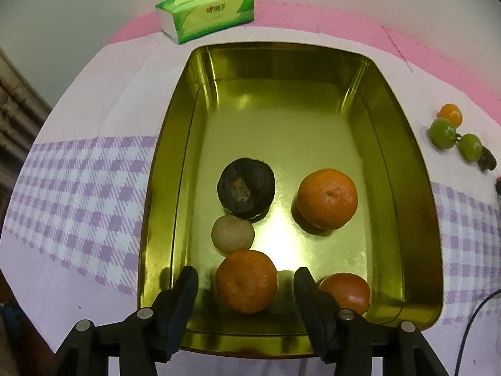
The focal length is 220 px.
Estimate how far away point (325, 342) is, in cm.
6.6
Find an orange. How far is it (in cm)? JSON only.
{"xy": [328, 202], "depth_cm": 12.4}
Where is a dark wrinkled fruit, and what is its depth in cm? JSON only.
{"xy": [246, 185], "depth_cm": 13.5}
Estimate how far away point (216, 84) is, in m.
0.199
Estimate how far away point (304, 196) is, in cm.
13.3
